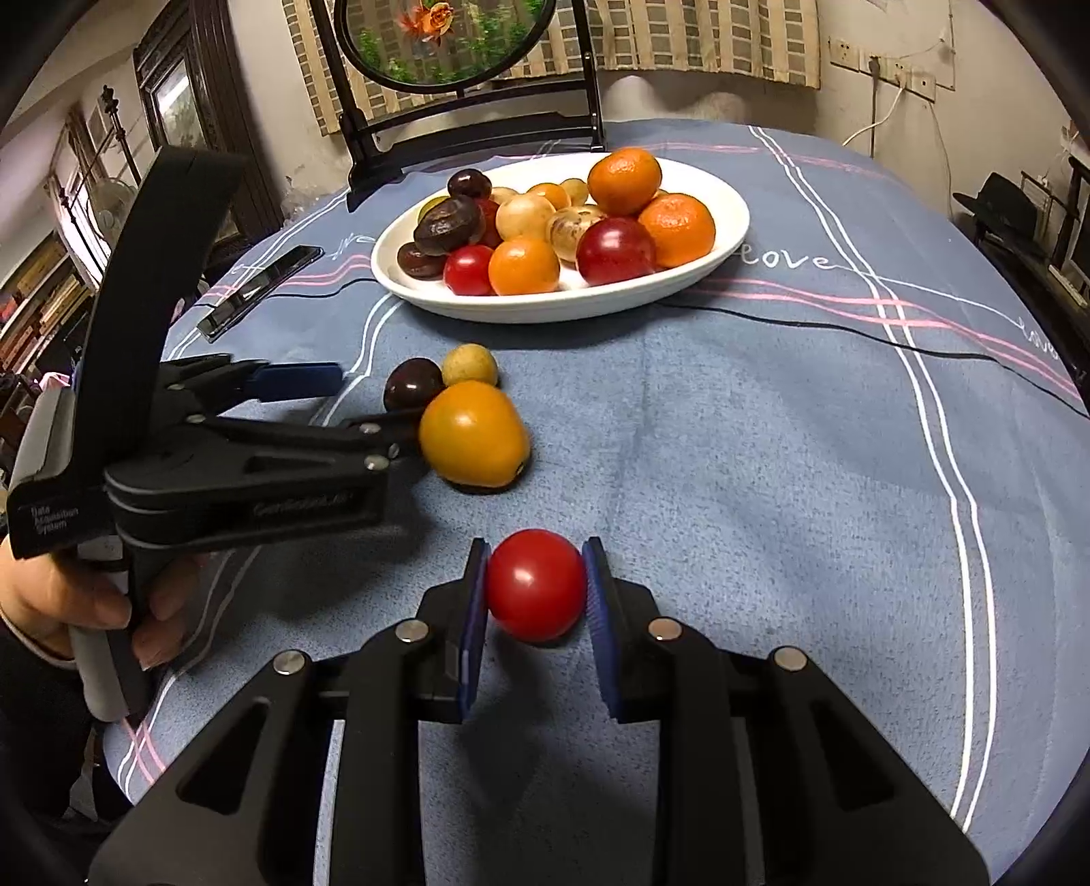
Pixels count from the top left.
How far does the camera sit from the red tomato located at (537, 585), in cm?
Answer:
It's about 10.1 centimeters away.
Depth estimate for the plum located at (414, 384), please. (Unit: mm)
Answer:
Somewhere near 173 millimeters.
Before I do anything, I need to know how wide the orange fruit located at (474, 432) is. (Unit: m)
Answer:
Best guess: 0.040 meters.
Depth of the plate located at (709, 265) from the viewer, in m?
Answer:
Around 0.177 meters.
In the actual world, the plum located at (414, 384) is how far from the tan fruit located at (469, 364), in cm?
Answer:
Somewhere around 2.5 centimeters.
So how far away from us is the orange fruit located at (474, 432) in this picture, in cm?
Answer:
Estimated at 14.2 centimeters.
